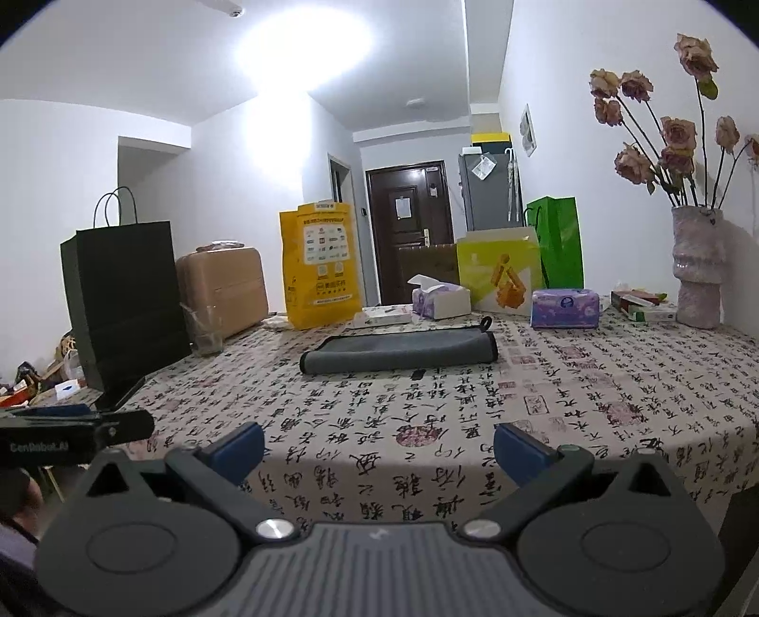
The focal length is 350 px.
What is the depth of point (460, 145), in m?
4.330
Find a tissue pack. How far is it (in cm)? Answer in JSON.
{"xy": [554, 307], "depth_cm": 58.6}
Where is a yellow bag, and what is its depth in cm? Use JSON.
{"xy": [320, 268], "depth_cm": 81.6}
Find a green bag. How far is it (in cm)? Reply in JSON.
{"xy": [551, 217], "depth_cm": 69.5}
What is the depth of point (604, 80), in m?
0.456
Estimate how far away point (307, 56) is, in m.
2.224
